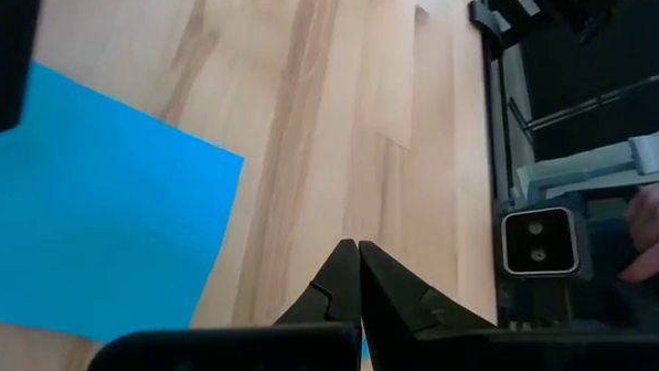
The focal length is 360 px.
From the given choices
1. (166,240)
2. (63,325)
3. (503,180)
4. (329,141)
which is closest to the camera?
(63,325)

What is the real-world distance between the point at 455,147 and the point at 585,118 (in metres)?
2.435

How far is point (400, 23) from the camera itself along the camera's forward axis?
25.1 centimetres

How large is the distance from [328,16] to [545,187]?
130.0 centimetres

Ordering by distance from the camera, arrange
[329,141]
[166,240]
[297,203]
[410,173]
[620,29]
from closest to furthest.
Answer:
[166,240] → [297,203] → [329,141] → [410,173] → [620,29]

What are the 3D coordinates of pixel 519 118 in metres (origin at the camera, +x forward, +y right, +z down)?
(2.460, 1.303, -0.459)

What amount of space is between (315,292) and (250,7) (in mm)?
150

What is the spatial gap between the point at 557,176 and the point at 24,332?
56.09 inches

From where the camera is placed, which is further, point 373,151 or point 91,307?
point 373,151

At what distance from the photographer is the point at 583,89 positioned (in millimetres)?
2234

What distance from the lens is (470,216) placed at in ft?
0.799

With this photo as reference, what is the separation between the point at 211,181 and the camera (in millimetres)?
135

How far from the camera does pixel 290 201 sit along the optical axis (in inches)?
6.16

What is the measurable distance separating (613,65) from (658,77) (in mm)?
260

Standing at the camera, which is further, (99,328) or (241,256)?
(241,256)

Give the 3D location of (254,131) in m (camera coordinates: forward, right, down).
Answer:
(0.155, -0.032, -0.023)

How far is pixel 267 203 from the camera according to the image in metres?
0.149

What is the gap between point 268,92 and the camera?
165mm

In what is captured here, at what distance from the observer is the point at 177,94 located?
13.7cm

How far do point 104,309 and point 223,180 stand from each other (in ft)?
0.190

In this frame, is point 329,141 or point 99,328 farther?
point 329,141

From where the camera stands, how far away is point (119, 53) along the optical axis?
128 millimetres

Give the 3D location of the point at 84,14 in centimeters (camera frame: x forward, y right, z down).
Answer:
(12.4, -8.6, -6.0)
